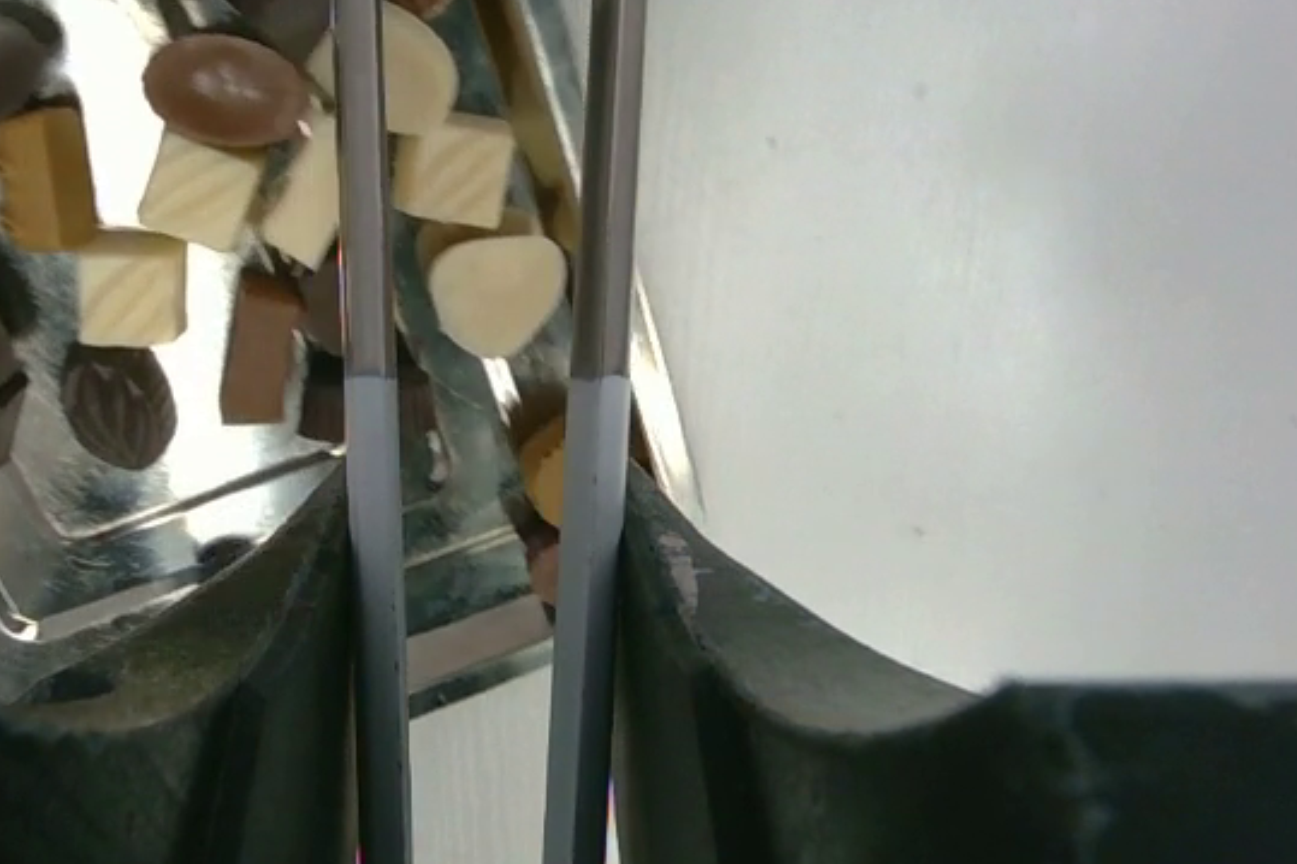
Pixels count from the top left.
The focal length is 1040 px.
1. To protect a centred gripper from the brown oval chocolate at (227, 92), on which side should a bumper pad go, left or right?
Left.
2. If the camera swivels sideways, in which direction, right or left, is the brown oval chocolate at (227, 92) lost before it is ever centred?
Right.
